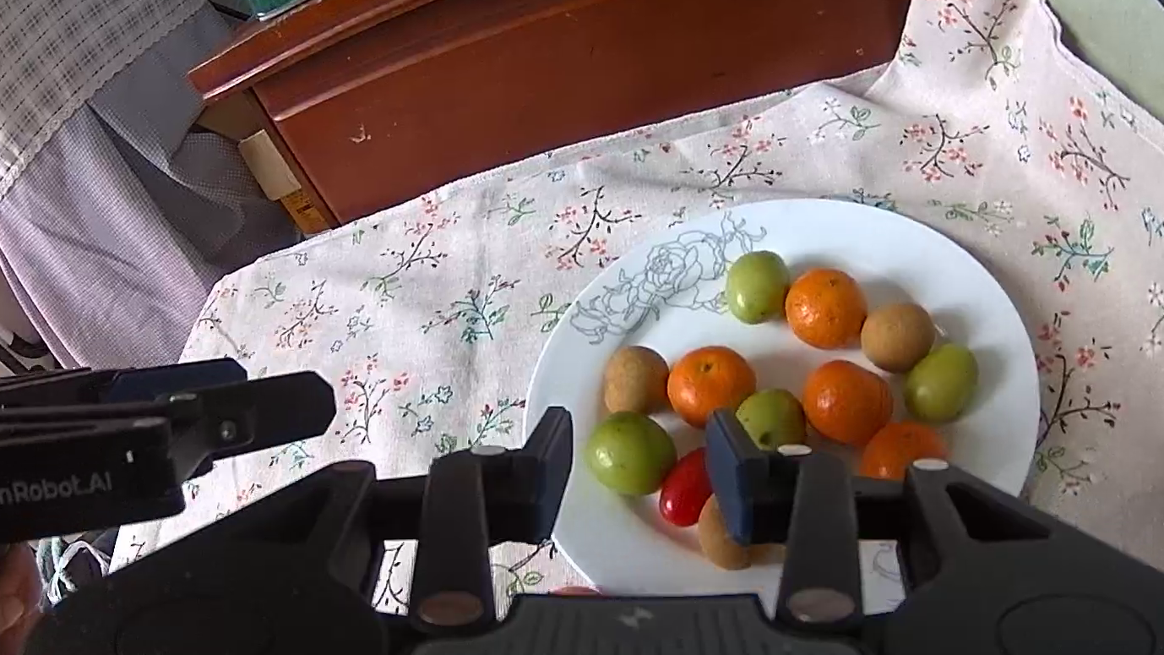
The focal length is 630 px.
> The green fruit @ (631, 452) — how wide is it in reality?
3.0 centimeters
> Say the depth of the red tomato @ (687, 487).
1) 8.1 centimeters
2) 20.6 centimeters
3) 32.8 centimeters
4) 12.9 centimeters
2
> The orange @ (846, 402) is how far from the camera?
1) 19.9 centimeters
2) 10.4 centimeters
1
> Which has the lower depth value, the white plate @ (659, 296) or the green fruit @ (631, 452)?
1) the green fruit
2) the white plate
1
